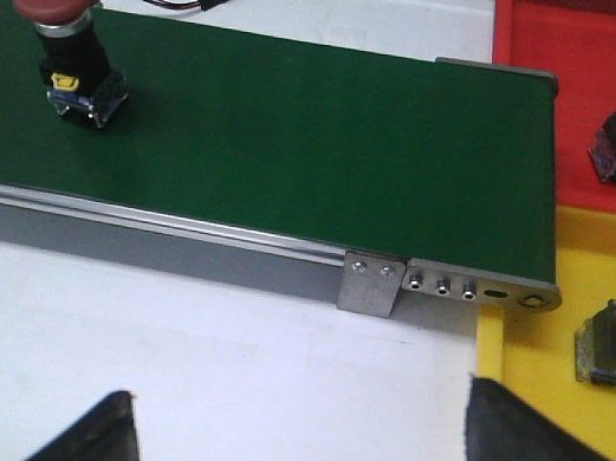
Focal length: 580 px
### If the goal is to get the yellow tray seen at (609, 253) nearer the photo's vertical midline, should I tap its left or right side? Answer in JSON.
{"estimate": "right"}

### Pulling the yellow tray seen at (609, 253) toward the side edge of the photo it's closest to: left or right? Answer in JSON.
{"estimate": "right"}

